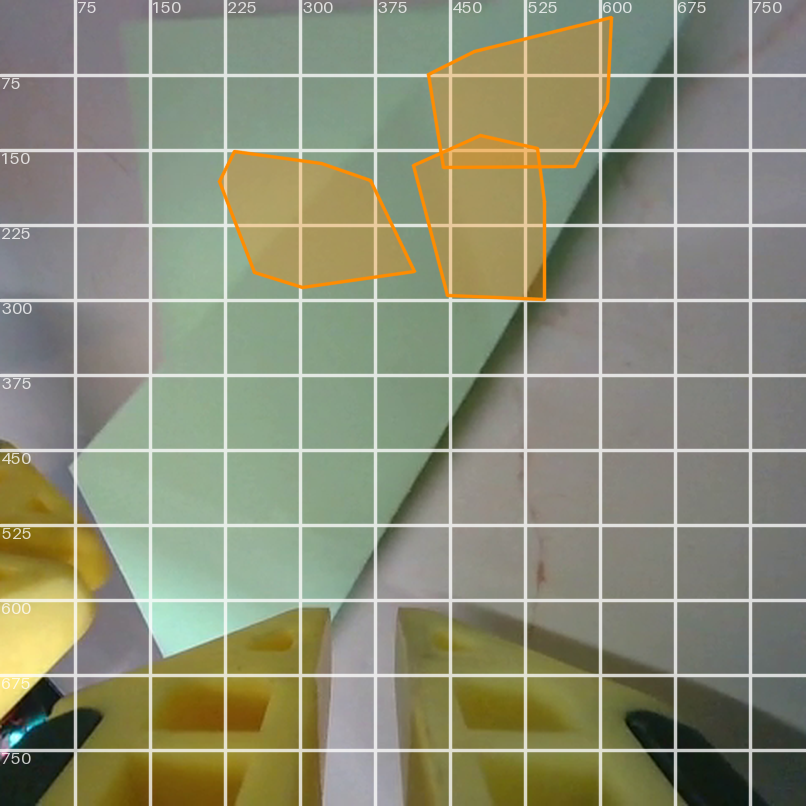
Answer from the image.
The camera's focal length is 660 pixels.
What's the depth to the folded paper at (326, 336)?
about 3.9 inches
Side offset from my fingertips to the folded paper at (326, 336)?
0.2 inches to the left
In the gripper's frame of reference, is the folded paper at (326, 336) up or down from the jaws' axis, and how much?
1.4 inches up
